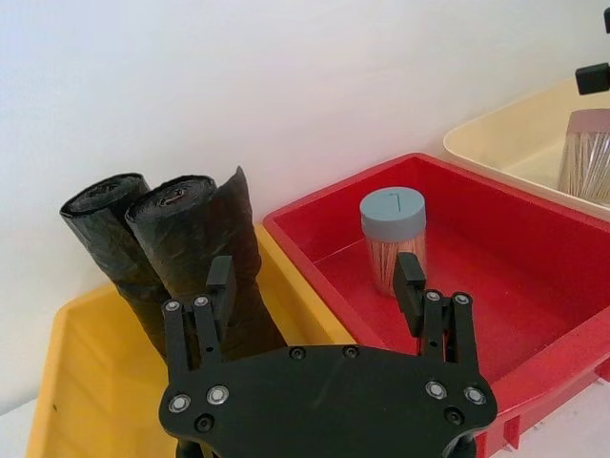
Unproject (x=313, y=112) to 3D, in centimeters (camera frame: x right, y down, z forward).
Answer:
(0.8, -11.1, 35.3)

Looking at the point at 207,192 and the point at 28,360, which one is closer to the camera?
the point at 207,192

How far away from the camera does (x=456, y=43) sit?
400 millimetres

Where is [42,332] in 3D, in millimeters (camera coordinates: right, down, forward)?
(-225, 87, 319)

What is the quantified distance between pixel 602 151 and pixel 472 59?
17.7 cm

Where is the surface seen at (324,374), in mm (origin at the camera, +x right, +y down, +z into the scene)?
(6, 42, 109)

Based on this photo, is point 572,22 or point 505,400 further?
point 572,22

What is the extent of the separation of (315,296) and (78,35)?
0.782ft

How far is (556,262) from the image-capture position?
0.280 m

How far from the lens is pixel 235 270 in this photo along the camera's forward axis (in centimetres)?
20.5

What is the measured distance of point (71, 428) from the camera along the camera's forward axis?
0.231 m

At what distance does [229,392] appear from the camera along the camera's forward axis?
105 millimetres

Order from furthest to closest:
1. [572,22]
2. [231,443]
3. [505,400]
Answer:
[572,22], [505,400], [231,443]

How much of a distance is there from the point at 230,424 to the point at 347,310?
0.148 meters

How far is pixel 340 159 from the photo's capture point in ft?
1.260

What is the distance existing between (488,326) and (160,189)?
253 mm

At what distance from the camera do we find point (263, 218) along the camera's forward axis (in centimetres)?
36.3

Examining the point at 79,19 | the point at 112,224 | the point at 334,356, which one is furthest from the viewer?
the point at 79,19

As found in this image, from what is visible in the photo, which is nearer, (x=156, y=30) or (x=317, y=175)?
(x=156, y=30)

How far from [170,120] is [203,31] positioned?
7.3cm

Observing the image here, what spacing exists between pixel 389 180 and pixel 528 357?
210 millimetres

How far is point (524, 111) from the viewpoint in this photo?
0.436 meters

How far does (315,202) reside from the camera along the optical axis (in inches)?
14.61
